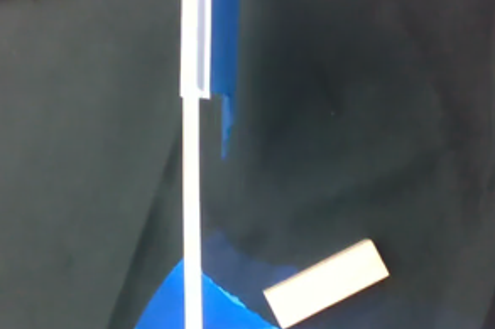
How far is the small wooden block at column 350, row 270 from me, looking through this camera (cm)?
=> 47.1 centimeters
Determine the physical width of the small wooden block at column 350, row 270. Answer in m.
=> 0.027 meters
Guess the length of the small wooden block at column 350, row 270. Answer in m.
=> 0.074 meters
